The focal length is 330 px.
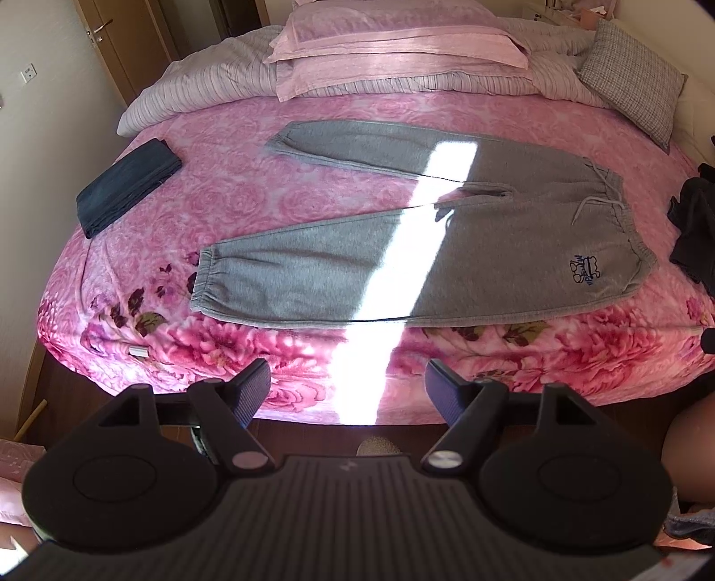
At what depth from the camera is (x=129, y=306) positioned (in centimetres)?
53.8

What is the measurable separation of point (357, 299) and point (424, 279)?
108 mm

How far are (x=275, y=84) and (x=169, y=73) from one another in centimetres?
66.5

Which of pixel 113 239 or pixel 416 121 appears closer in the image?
pixel 113 239

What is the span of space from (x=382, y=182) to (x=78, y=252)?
75.5cm

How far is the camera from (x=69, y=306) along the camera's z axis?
0.550m

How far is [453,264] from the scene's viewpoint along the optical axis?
20.12 inches

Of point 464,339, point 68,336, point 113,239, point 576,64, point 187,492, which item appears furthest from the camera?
point 576,64

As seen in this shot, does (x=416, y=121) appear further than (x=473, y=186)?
Yes

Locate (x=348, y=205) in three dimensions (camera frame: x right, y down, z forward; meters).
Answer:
(0.003, -0.150, 0.630)

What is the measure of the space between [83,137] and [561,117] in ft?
7.601

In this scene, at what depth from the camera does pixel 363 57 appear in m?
0.775

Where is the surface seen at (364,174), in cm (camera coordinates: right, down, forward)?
(3.7, -23.2, 68.0)

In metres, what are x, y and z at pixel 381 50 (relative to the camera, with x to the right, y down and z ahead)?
(0.095, -0.641, 0.753)

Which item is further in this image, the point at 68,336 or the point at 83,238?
the point at 83,238

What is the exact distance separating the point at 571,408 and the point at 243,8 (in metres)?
4.414

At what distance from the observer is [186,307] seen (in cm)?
52.6

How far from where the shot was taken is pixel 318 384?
49.3cm

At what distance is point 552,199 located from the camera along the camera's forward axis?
56.1 cm

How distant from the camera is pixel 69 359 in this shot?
0.577m

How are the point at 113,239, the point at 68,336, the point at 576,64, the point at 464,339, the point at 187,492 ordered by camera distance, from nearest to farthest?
the point at 187,492
the point at 464,339
the point at 68,336
the point at 113,239
the point at 576,64

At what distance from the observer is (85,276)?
0.592 meters

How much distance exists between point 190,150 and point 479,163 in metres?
0.766
